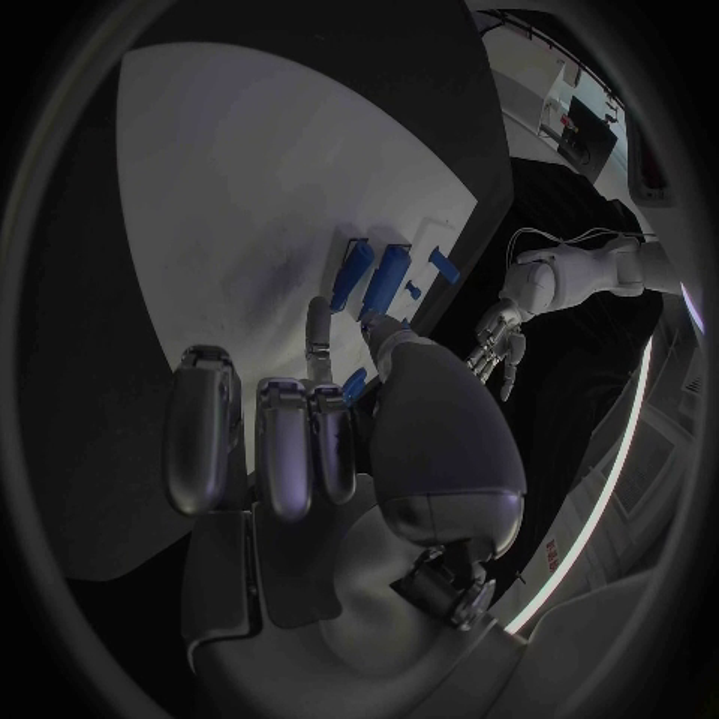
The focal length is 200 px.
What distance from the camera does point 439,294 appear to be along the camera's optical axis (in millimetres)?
504

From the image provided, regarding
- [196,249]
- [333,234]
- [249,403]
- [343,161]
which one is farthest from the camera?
[249,403]

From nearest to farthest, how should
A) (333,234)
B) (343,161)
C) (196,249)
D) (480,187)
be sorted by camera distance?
(196,249), (343,161), (333,234), (480,187)

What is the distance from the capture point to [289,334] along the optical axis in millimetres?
172

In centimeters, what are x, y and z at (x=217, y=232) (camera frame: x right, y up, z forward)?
(-6.7, 5.0, 7.8)

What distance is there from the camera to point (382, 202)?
0.476ft

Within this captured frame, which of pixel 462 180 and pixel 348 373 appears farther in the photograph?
pixel 348 373

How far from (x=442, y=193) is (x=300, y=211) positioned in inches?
7.19

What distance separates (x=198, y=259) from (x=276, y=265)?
49 mm

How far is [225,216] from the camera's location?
76 mm

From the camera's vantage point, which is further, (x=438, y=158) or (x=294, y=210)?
(x=438, y=158)

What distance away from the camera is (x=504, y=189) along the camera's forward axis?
1.129 ft

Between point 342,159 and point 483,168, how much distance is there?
0.884 feet

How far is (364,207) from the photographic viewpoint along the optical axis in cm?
13.6

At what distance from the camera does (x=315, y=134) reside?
3.08 inches

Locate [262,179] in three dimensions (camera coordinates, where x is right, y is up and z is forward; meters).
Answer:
(-0.045, 0.071, 0.078)

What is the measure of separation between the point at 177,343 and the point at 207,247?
0.051 m

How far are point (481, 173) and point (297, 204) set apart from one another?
301 mm

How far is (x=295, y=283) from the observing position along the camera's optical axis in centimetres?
14.0

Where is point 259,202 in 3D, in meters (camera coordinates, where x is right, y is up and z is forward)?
(-0.048, 0.064, 0.085)

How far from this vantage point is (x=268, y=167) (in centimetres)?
7.6

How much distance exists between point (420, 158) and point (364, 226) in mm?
73

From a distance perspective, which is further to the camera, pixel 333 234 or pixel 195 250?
pixel 333 234
